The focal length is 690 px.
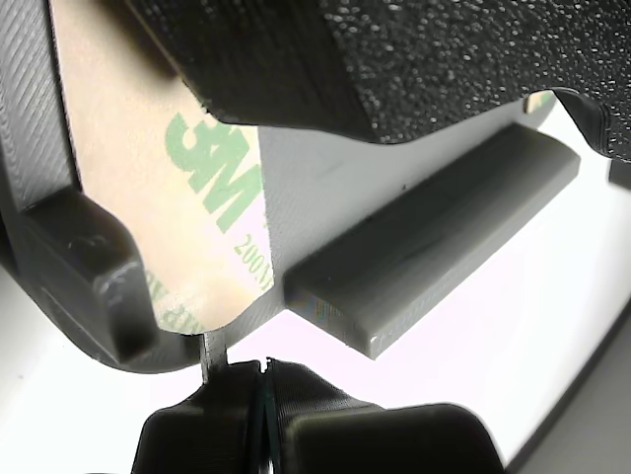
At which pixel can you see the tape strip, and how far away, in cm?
(188, 189), 9.7 cm

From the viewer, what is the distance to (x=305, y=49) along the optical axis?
0.062 meters

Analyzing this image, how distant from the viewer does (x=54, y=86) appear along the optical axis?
0.074 metres

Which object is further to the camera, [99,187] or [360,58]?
[99,187]

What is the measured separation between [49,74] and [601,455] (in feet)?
2.527

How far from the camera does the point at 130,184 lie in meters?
0.088

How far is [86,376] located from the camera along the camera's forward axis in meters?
0.141

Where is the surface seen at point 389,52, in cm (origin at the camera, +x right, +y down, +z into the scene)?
(0.6, -1.9, 6.3)

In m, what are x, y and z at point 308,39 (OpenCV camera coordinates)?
(-0.002, -0.020, 0.060)

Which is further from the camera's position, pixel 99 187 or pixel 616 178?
pixel 616 178

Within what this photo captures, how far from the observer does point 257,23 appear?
60 mm

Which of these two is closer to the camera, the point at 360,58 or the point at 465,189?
the point at 360,58

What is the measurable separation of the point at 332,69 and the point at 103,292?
0.105 ft

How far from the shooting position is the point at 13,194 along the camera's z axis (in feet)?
0.247

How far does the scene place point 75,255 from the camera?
0.068 metres

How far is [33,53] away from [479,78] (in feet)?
0.167

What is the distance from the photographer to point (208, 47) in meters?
0.066

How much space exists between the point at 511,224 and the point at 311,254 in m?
0.046

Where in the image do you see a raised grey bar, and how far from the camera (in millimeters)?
(434, 247), 132 millimeters
